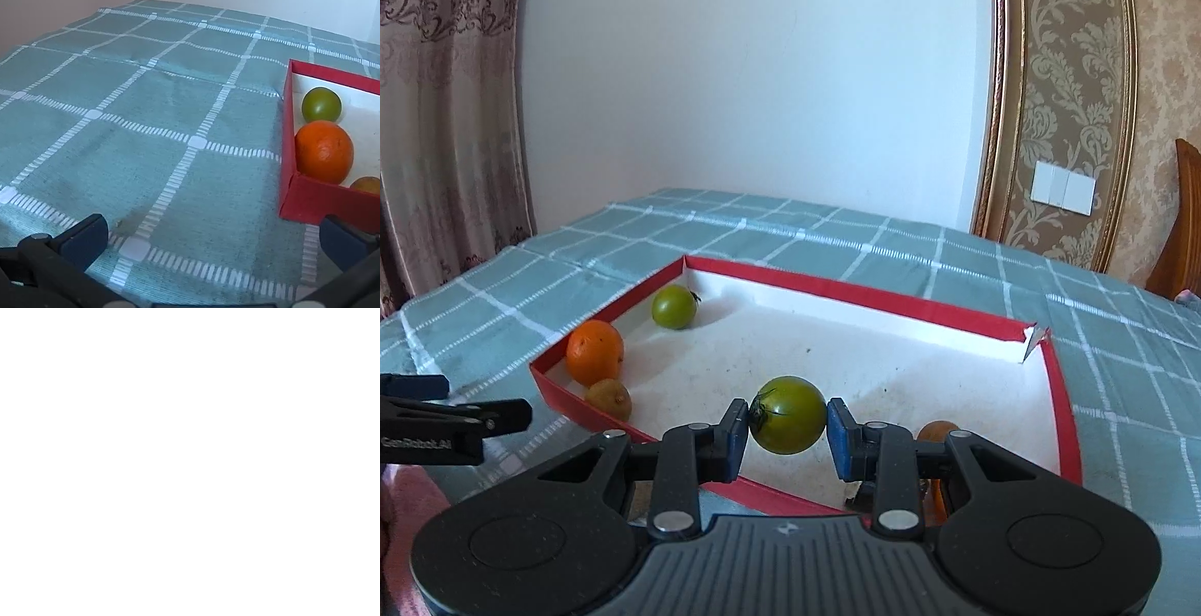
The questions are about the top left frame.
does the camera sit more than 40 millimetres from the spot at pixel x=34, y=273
Yes.
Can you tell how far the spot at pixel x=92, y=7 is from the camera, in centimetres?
78.9 centimetres.
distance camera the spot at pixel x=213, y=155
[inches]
8.9 inches.
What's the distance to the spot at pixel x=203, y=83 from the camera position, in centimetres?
31.6 centimetres.
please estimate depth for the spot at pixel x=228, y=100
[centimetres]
29.1 centimetres.
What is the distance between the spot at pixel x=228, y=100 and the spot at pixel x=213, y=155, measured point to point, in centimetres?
8.3 centimetres.
